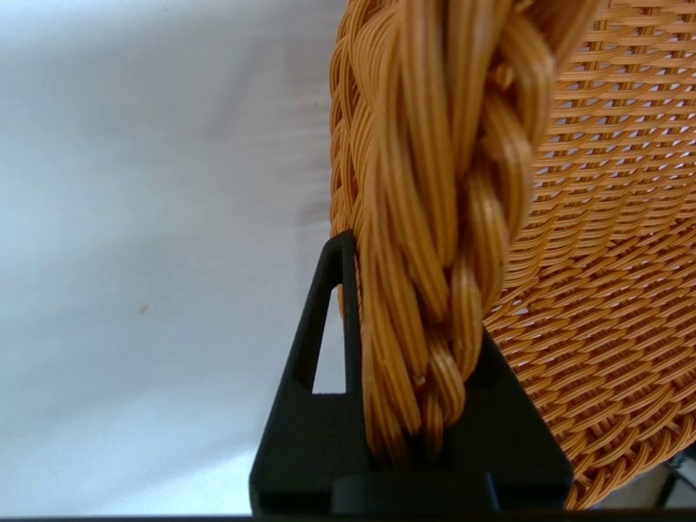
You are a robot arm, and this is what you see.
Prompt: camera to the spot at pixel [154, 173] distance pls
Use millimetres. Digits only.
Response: 152

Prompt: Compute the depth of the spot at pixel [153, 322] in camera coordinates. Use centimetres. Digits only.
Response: 17.2

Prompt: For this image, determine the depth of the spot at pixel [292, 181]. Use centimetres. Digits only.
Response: 17.8

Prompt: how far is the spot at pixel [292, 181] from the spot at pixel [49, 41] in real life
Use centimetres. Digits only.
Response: 8.4

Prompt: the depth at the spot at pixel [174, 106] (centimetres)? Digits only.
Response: 14.7

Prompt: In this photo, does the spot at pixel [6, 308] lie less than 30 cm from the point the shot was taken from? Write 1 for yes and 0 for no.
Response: 1

